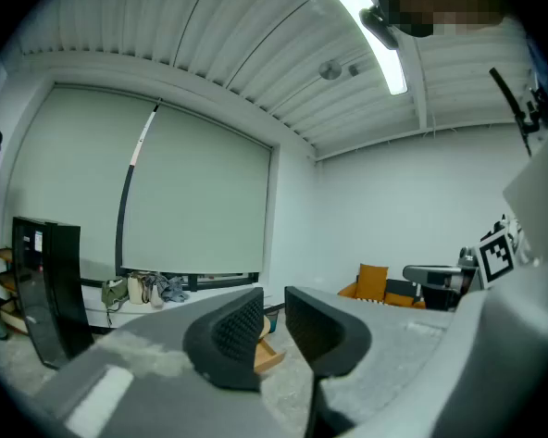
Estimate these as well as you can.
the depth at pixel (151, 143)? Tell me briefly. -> The camera is 3.5 ft from pixel (151, 143).
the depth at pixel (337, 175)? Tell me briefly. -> The camera is 7.5 ft from pixel (337, 175).
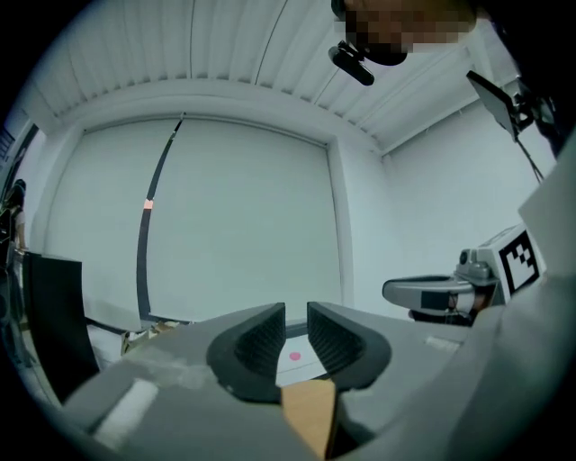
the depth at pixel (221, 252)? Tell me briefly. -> The camera is 3.1 ft from pixel (221, 252).
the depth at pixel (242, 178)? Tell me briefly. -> The camera is 3.6 ft from pixel (242, 178).
